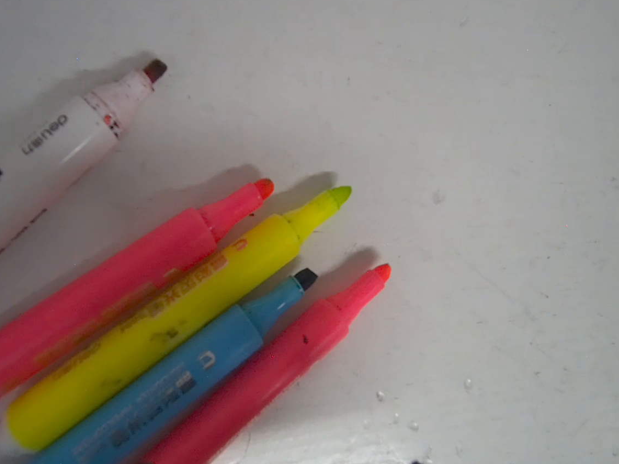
1. Is the yellow pen located at (x=130, y=349) narrow enough to go between the gripper's fingers at their full opening of 3 centimetres?
yes
2. Should the blue pen located at (x=145, y=410) be slid right or left to be centred horizontally, assuming the camera doesn't move?
right
3. Please say which way the yellow pen located at (x=130, y=349) must be moved horizontally for it to be centred in this photo.
right
